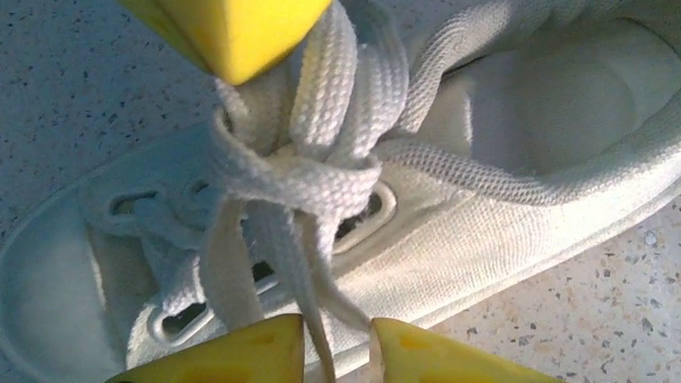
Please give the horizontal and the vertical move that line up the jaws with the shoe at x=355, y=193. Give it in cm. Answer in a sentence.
To face the shoe at x=355, y=193 head-on, the hand should translate 0.3 cm right and 3.4 cm up.
